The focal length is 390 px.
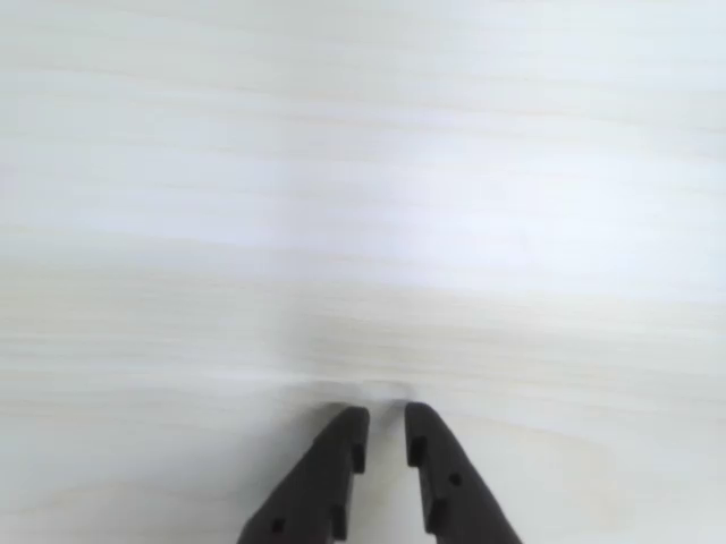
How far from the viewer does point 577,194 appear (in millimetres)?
126

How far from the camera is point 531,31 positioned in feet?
0.41

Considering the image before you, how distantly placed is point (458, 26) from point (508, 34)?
0.053ft

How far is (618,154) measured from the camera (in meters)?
0.12

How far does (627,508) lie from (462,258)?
100mm

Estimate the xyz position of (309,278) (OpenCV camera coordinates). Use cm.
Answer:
(-0.7, -0.6, 12.5)

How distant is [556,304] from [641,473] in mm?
64

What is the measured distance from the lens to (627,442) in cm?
12.9

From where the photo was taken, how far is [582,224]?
0.13 m

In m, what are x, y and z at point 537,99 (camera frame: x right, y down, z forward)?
(0.065, -0.063, 0.125)

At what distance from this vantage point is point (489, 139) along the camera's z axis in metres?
0.12

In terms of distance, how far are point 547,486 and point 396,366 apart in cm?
6.3

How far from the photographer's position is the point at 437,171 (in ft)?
0.41

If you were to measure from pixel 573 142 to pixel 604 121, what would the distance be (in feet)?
0.04

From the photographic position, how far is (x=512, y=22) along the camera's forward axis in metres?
0.12

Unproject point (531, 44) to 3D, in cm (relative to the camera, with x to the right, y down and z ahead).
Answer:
(6.3, -8.0, 12.5)

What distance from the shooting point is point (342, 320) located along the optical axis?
125 mm

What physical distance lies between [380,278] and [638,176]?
3.48 inches
